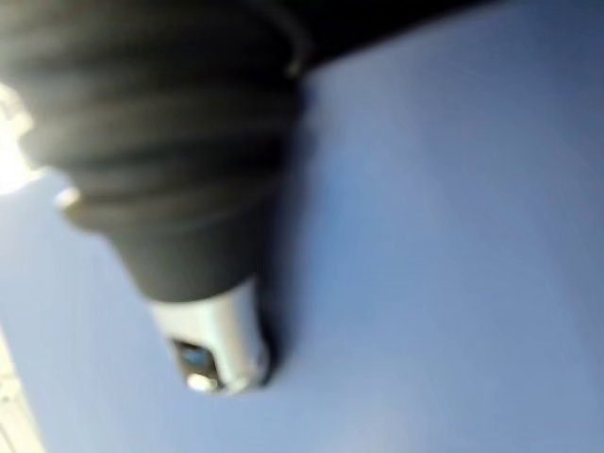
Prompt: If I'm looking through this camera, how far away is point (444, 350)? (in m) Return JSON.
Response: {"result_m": 0.069}

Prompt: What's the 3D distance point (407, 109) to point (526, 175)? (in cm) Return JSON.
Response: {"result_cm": 2.8}

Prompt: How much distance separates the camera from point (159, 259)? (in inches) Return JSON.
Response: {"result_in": 2.7}

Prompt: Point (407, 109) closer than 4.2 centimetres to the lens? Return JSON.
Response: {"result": false}

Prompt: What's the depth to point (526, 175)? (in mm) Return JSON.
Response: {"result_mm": 59}

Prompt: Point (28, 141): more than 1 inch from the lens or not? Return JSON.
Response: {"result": true}

